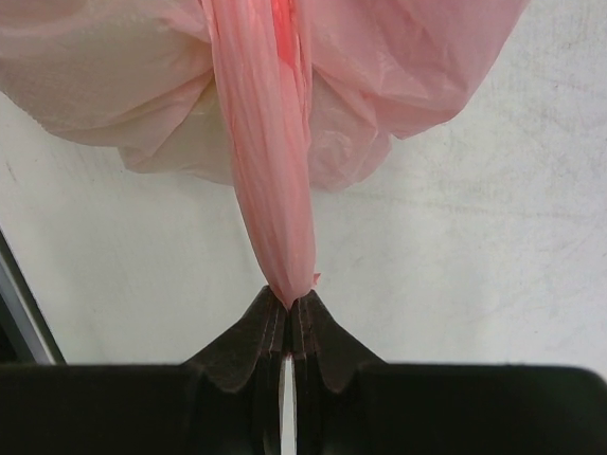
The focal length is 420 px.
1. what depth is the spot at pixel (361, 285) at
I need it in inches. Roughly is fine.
10 inches.
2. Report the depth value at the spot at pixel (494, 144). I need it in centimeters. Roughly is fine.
24 centimeters.
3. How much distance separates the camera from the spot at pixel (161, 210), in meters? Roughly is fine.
0.21 meters.
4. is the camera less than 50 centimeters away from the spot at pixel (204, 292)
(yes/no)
Yes.
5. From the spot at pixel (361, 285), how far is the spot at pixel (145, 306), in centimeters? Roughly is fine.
12 centimeters.
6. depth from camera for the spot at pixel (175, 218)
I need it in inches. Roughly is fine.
8 inches.
